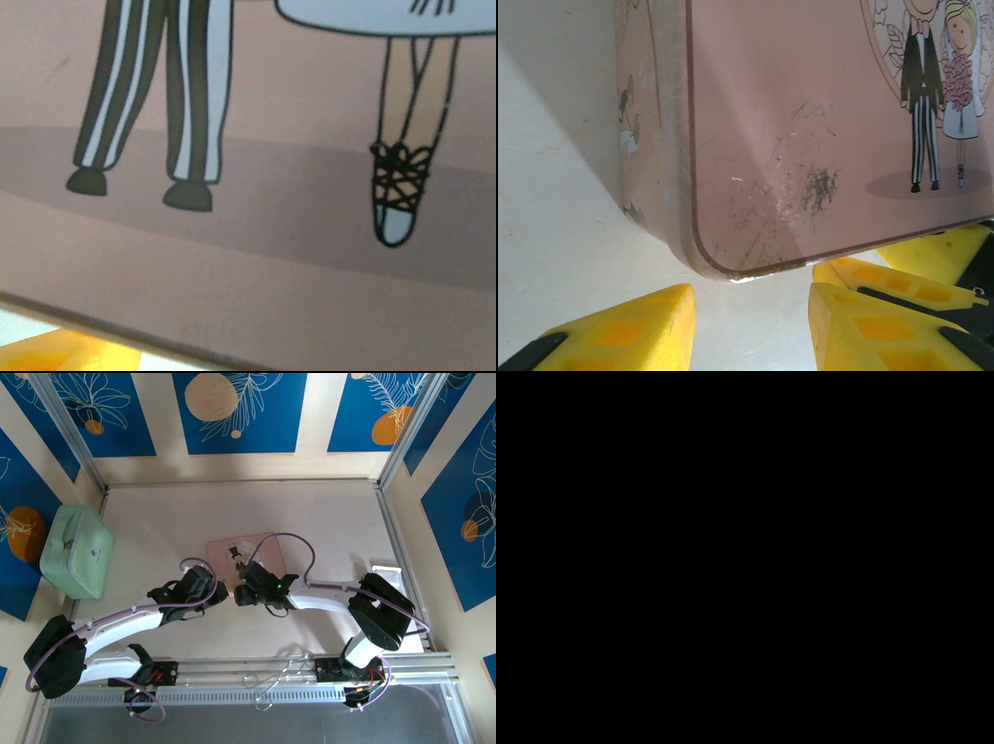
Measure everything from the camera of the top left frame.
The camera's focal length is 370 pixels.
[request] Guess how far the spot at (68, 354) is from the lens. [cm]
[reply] Approx. 7.0 centimeters.
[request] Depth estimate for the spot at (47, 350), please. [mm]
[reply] Approx. 72 millimeters.
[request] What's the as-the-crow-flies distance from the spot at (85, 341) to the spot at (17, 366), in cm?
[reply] Approx. 1.2 centimeters.
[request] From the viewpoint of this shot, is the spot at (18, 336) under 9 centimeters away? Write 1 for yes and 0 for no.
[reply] 0
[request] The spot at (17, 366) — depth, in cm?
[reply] Approx. 6.8 centimeters.
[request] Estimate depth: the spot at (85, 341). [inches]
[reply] Approx. 2.9 inches.
